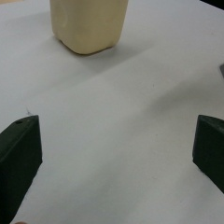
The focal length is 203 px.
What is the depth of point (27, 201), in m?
0.149
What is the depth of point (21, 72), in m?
0.245
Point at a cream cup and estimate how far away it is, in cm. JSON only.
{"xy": [89, 22], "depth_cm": 24.1}
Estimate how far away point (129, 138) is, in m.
0.199
